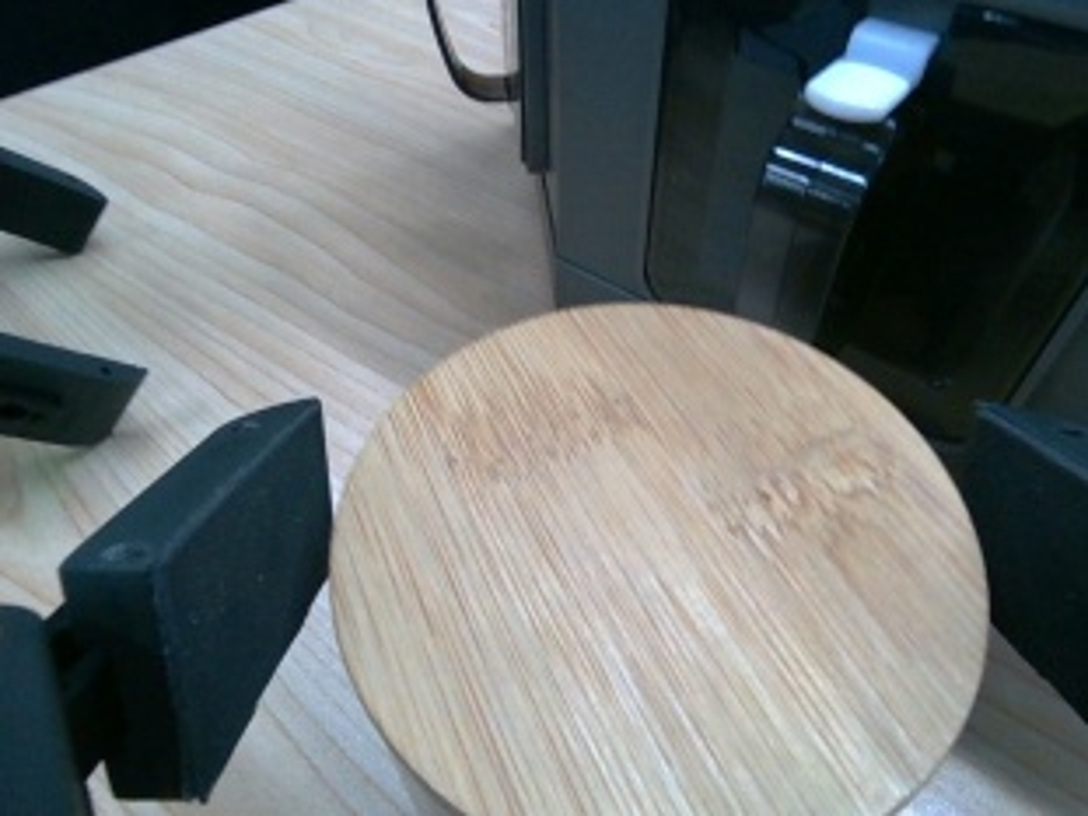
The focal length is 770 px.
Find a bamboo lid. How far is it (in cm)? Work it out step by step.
Pixel: (659, 579)
Edge pixels: (334, 558), (977, 558)
Size in pixels = 977 - 334 = 643 px
True size ≈ 5.9 cm
Distance = focal length * true size / size in pixels = 770 * 5.9 / 643 = 7.1 cm
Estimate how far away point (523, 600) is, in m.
0.067
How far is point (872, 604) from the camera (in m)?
0.067
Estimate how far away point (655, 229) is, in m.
0.155
